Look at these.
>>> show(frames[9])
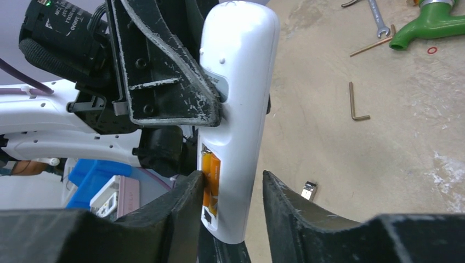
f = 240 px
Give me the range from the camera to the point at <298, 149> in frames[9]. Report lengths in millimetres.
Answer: 359 mm
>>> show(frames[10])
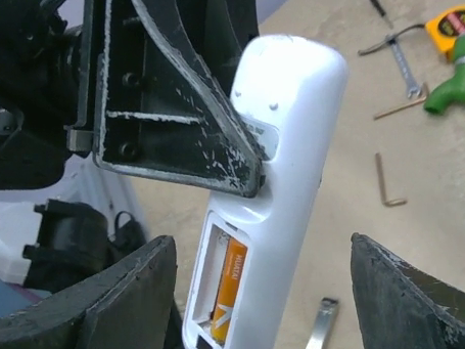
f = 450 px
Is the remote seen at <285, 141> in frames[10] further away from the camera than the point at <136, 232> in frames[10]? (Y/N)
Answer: N
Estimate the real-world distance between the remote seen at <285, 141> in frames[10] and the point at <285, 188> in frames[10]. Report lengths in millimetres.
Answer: 16 mm
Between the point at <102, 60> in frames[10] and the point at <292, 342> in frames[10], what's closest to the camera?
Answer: the point at <102, 60> in frames[10]
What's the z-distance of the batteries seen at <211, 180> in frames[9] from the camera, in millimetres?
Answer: 136 mm
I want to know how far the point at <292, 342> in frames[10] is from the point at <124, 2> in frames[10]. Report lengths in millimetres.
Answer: 314 mm
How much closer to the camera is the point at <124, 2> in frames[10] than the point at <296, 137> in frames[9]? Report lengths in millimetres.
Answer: 183 mm
